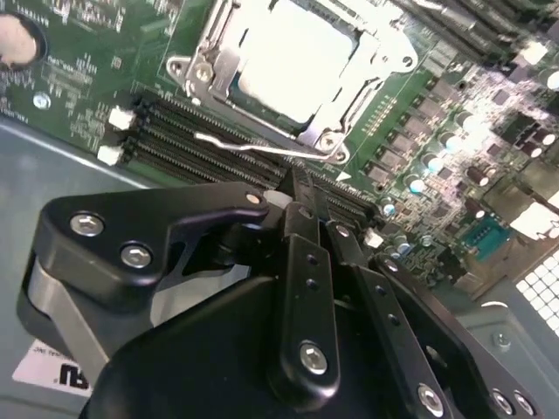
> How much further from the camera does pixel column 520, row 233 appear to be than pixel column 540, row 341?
~3.0 centimetres.
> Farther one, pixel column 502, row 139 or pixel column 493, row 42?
Pixel column 502, row 139.
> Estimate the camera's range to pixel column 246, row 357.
~6.5 centimetres.
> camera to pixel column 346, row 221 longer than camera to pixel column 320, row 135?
Yes.
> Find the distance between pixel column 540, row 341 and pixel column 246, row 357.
~17.6 centimetres.
